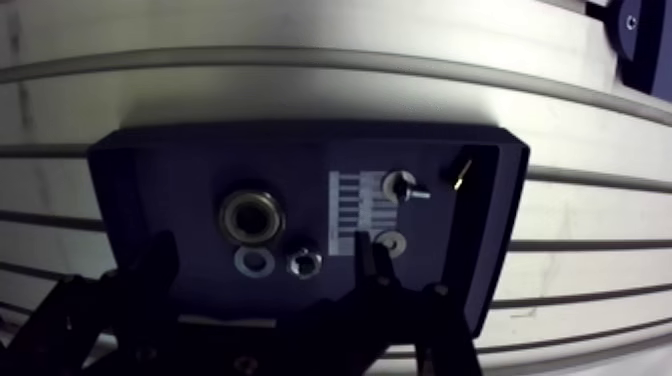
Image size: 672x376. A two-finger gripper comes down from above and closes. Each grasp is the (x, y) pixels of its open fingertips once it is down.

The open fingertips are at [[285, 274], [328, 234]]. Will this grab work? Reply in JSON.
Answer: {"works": true}

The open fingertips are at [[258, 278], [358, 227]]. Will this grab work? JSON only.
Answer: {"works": true}

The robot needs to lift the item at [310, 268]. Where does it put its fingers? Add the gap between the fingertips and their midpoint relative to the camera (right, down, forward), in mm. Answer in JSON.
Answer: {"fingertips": [[271, 285], [343, 217]], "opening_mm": 62, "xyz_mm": [-15, 30, 208]}

